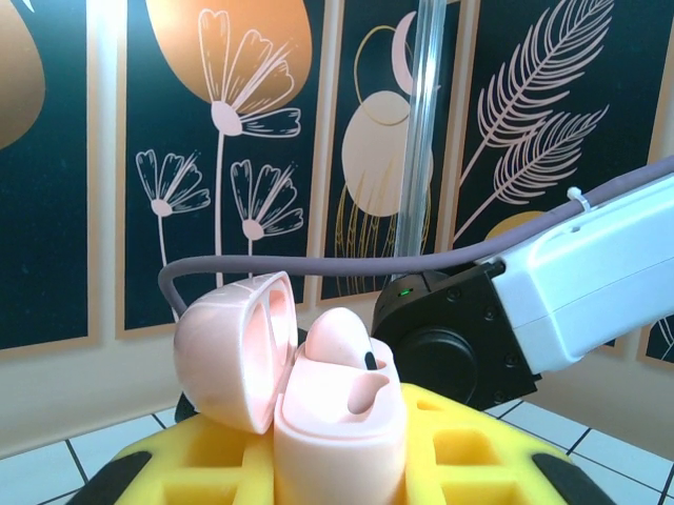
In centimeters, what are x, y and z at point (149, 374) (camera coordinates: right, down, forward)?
(-26.2, 16.8, 58.3)

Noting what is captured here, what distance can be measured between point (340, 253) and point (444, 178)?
275mm

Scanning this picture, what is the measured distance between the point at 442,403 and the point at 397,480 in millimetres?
22

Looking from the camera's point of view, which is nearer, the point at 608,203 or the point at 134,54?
the point at 608,203

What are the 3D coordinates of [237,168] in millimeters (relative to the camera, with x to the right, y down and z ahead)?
(-148, -131, 631)

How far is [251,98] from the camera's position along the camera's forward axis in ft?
2.061

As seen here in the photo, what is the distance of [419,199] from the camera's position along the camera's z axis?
0.901 meters

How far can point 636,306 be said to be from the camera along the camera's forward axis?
6.81 inches

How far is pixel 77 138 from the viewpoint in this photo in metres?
0.483

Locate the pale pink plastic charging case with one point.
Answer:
(337, 422)

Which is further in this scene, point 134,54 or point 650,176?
point 134,54

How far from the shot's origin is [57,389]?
1.664 ft

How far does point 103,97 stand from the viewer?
1.621 feet

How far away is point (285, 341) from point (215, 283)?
57.4 centimetres

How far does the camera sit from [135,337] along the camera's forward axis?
563 mm

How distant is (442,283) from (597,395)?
0.657m

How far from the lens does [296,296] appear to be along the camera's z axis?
750mm

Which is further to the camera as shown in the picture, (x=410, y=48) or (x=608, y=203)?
(x=410, y=48)
